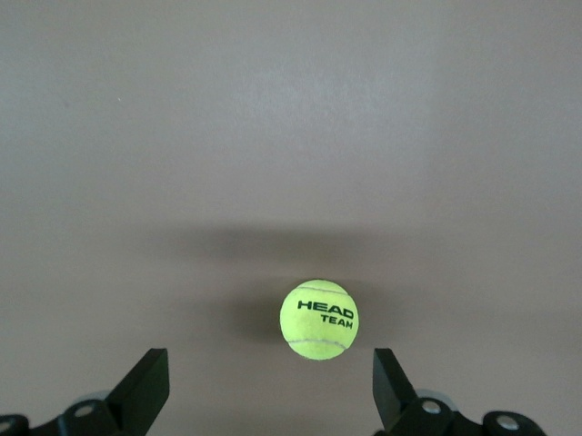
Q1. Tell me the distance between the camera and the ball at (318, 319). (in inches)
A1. 10.8 inches.

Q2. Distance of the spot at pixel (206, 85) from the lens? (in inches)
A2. The camera is 11.7 inches from the spot at pixel (206, 85).

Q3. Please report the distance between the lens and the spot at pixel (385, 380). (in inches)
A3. It's roughly 5.1 inches from the lens.

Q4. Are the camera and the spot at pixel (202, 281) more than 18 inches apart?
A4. No

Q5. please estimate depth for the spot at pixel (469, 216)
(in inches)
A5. The camera is 12.4 inches from the spot at pixel (469, 216).

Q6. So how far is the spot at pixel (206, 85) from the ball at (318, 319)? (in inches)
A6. They're about 8.4 inches apart.

